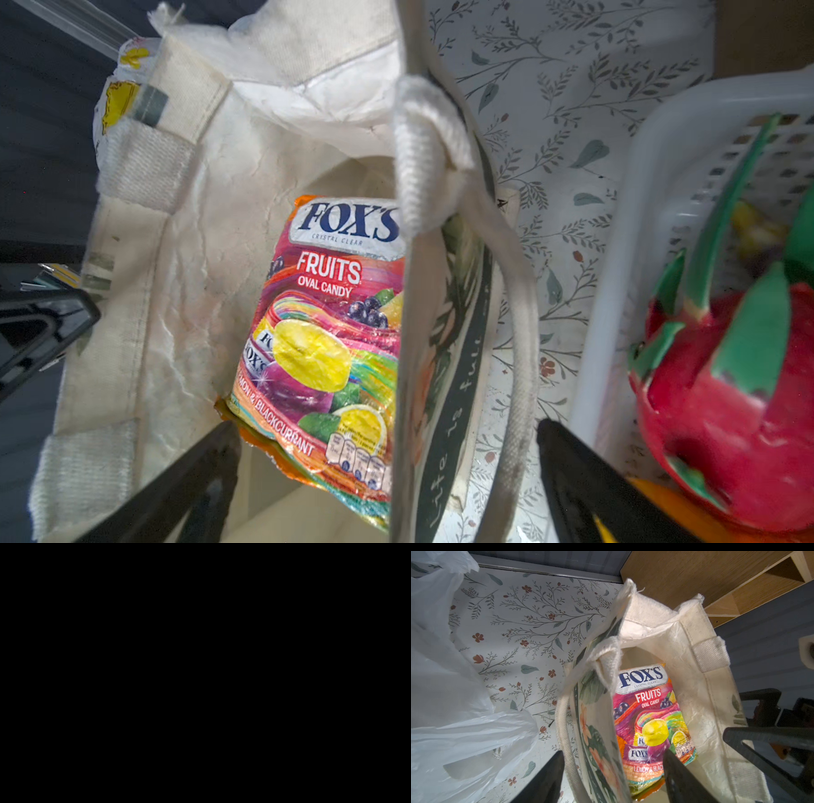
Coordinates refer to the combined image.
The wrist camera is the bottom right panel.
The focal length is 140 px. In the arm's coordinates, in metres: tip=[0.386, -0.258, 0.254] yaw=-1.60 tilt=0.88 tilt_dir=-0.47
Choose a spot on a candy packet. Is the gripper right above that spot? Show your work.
Candy packet: pixel (648, 720)
Spot straight below the gripper: (558, 736)
Offset right in the picture ≈ 0.074 m
Offset up in the picture ≈ 0.024 m
Picture right, in the arm's axes = (cos(yaw), sin(yaw)) = (cos(-1.60), sin(-1.60)) = (-0.029, -1.000)
Picture up, in the arm's axes = (-sin(yaw), cos(yaw)) = (1.000, -0.029)
Move = offset right × picture right + offset up × picture up = 0.074 × (-0.029, -1.000) + 0.024 × (1.000, -0.029) = (0.022, -0.075) m
New position = tip + move = (0.386, -0.258) + (0.022, -0.075) = (0.408, -0.333) m
Length of the move = √(0.022² + (-0.075)²) = 0.078 m
Lined up (within 0.02 m)? 0.078 ≥ 0.02, so no
